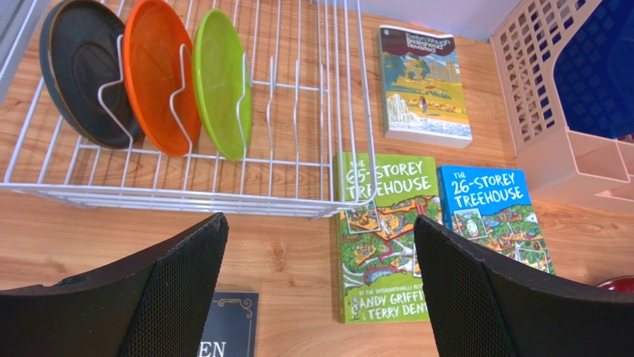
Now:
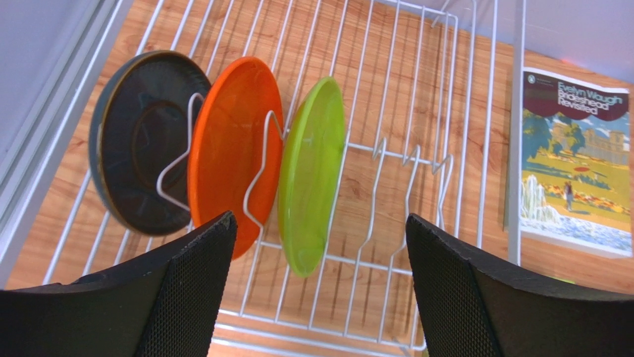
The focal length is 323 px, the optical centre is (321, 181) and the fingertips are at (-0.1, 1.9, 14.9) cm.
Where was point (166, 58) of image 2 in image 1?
[85, 4]
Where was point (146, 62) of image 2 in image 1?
[70, 7]
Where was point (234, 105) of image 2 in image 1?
[150, 40]
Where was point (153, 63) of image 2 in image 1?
[76, 8]
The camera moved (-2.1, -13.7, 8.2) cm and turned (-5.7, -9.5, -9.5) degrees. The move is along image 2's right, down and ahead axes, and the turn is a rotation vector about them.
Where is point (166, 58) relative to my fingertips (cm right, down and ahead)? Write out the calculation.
Same point in image 1: (85, 4)
Lens distortion: small
With the camera's turn undone = (85, 4) rotated by (5.7, 9.5, 9.5) degrees = (179, -53)
Shift in y = -53 - 58 = -111 px
Pixels from centre = -53 - 181 = -234 px
Depth = (focal length * move down - pixels from centre * move ahead) / shift = (323 * (-13.7) - (-234) * 8.2) / (-111) = (-4425.1 - (-1918.8)) / (-111) = -2506.3 / (-111) = 22.6 cm
Right of the camera ~ -11.0 cm
Down from the camera ~ -8.7 cm
Offset = (right, down, depth) - fingertips = (-11.0, -8.7, 22.6) - (-0.1, 1.9, 14.9) = (-10.9, -10.6, 7.7) cm
Between the fingers? no
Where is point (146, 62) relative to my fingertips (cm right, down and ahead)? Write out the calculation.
Same point in image 1: (70, 7)
Lens distortion: small
With the camera's turn undone = (70, 7) rotated by (5.7, 9.5, 9.5) degrees = (166, -51)
Shift in y = -51 - 62 = -113 px
Pixels from centre = -51 - 181 = -232 px
Depth = (focal length * move down - pixels from centre * move ahead) / shift = (323 * (-13.7) - (-232) * 8.2) / (-113) = (-4425.1 - (-1902.4)) / (-113) = -2522.7 / (-113) = 22.3 cm
Right of the camera ~ -12.2 cm
Down from the camera ~ -8.3 cm
Offset = (right, down, depth) - fingertips = (-12.2, -8.3, 22.3) - (-0.1, 1.9, 14.9) = (-12.1, -10.2, 7.4) cm
Between the fingers? no
